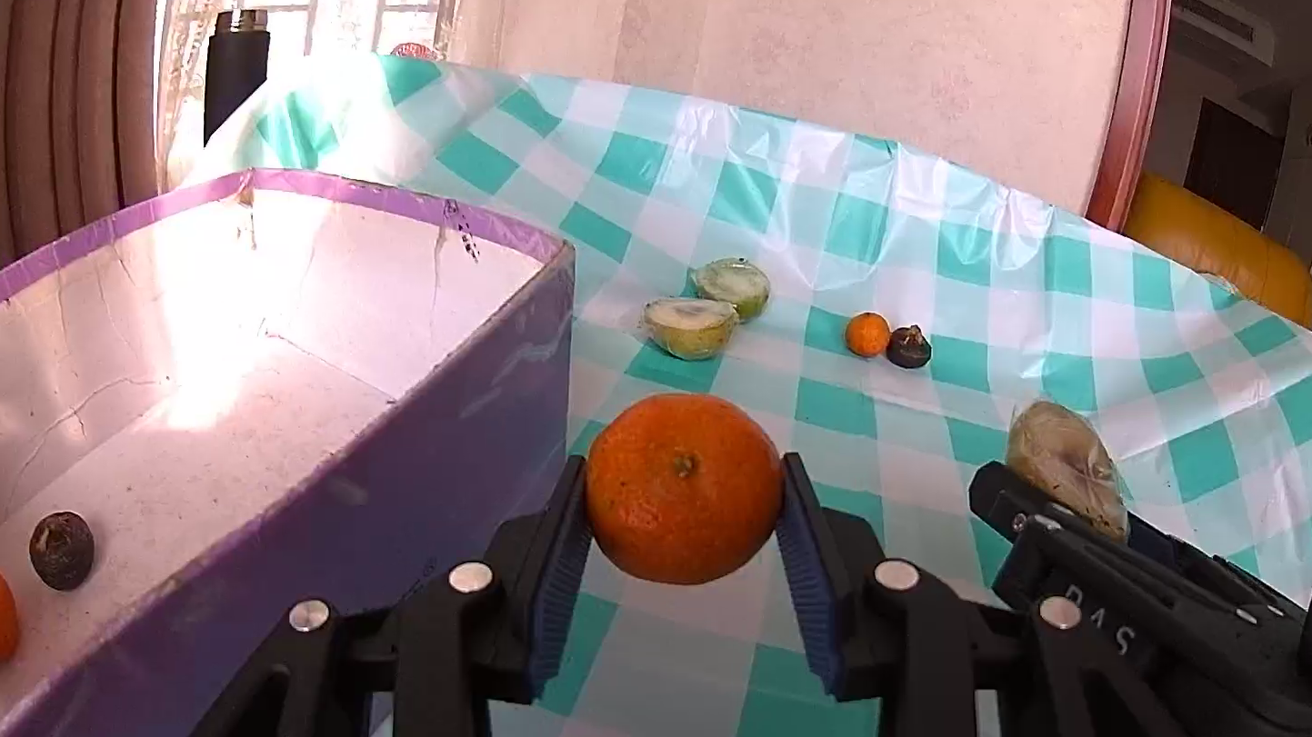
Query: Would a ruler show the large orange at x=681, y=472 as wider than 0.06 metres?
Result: nope
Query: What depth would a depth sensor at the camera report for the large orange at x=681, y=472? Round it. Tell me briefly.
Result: From where the picture was taken, the large orange at x=681, y=472 is about 0.10 metres away.
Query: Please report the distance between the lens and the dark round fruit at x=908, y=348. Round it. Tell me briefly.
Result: From the lens, the dark round fruit at x=908, y=348 is about 0.44 metres away.
